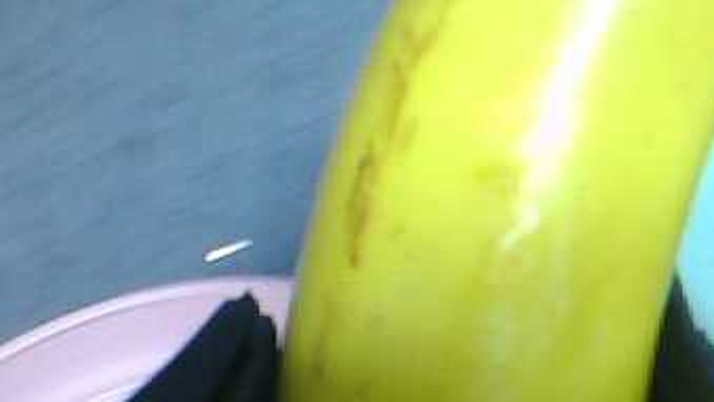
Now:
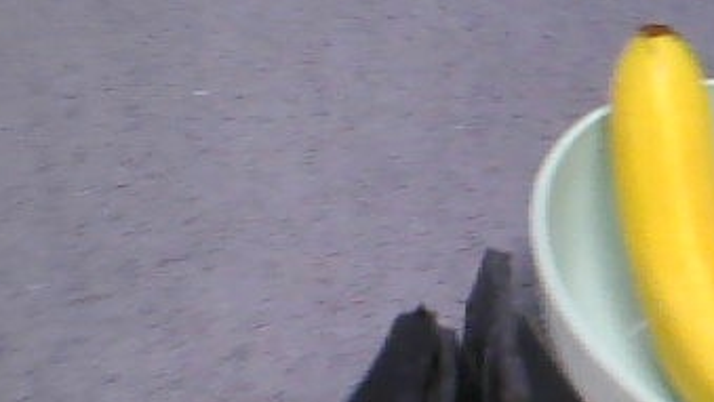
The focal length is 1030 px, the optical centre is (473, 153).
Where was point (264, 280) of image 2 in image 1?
[172, 40]
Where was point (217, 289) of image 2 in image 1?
[106, 48]
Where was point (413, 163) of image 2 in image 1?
out of view
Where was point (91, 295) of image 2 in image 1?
out of view
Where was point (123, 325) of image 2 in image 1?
out of view
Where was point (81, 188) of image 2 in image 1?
out of view
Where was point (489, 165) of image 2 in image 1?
out of view
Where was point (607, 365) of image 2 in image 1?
hidden
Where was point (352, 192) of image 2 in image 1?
out of view
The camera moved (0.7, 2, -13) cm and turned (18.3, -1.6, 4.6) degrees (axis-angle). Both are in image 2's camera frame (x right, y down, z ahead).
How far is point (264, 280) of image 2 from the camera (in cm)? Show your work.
In image 1: (172, 40)
Lens distortion: small
Corrected for the turn = (172, 40) rotated by (-18.3, 1.6, -4.6) degrees = (203, 396)
Disparity in y = 396 - 280 = 116 px
Pixels from centre = 396 - 153 = 243 px
Depth = (focal length * move down - pixels from centre * move ahead) / disparity = (1030 * 2 - 243 * (-13)) / 116 = (2060 - (-3159)) / 116 = 5219 / 116 = 45.0 cm
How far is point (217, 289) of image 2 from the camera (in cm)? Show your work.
In image 1: (106, 48)
Lens distortion: small
Corrected for the turn = (106, 48) rotated by (-18.3, 1.6, -4.6) degrees = (136, 410)
Disparity in y = 410 - 289 = 121 px
Pixels from centre = 410 - 153 = 257 px
Depth = (focal length * move down - pixels from centre * move ahead) / disparity = (1030 * 2 - 257 * (-13)) / 121 = (2060 - (-3341)) / 121 = 5401 / 121 = 44.6 cm
